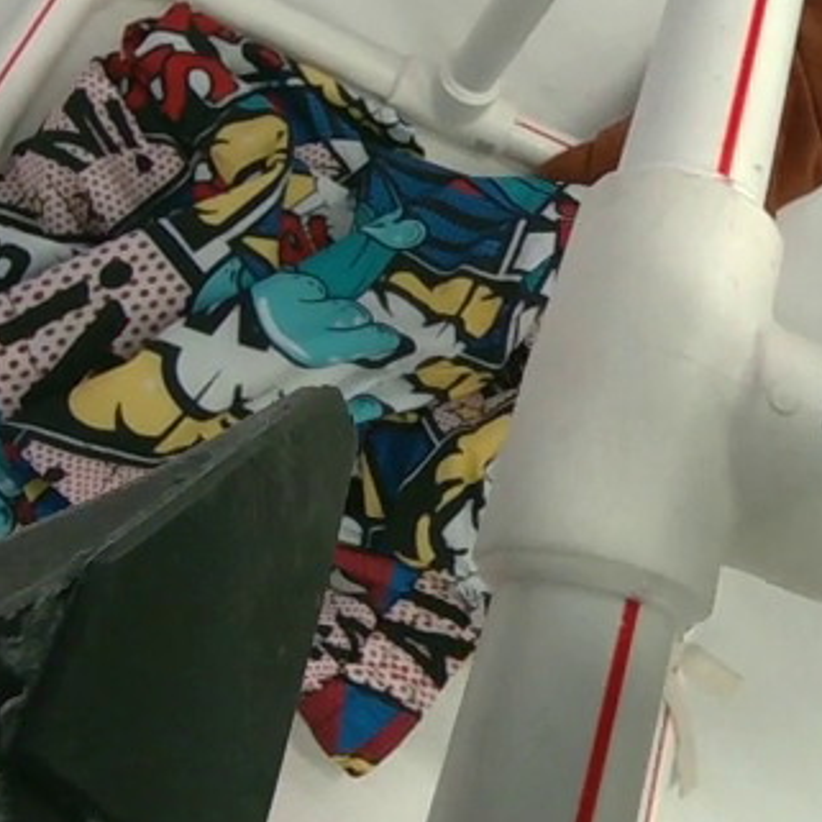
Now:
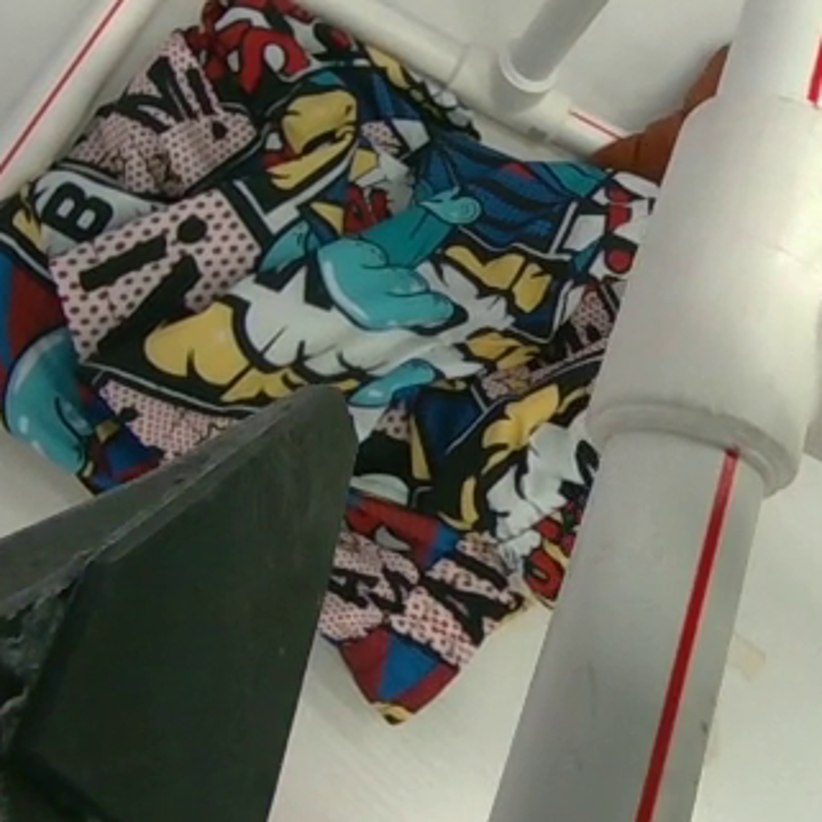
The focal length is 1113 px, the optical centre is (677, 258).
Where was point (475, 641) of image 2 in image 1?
[437, 683]
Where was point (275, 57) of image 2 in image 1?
[200, 82]
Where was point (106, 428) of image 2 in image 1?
[34, 488]
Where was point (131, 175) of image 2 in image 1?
[51, 216]
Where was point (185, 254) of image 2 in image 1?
[110, 300]
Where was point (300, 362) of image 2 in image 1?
[239, 405]
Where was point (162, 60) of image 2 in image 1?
[79, 92]
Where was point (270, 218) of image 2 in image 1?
[199, 256]
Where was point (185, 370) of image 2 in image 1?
[113, 423]
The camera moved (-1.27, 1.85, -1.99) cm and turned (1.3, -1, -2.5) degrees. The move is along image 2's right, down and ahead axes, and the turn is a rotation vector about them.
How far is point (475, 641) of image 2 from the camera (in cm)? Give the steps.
In image 1: (437, 683)
Lens distortion: small
Without the rotation = (437, 683) rotated by (-1.3, 1, 2.5) degrees = (436, 700)
Shift in y = 700 − 641 = 59 px
Pixels from centre = 700 − 258 = 442 px
Depth = (focal length × move down − pixels from centre × move ahead) / shift = (1113 × 1.85 − 442 × (-1.99)) / 59 = (2059.05 − (-879.58)) / 59 = 2938.63 / 59 = 49.8 cm
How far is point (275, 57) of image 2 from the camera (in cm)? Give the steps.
In image 1: (200, 82)
Lens distortion: small
Without the rotation = (200, 82) rotated by (-1.3, 1, 2.5) degrees = (232, 89)
Shift in x = 232 − 275 = -43 px
Pixels from centre = 232 − 677 = -445 px
Depth = (focal length × move right − pixels from centre × move ahead) / shift = (1113 × (-1.27) − (-445) × (-1.99)) / (-43) = (-1413.51 − 885.55) / (-43) = -2299.06 / (-43) = 53.5 cm
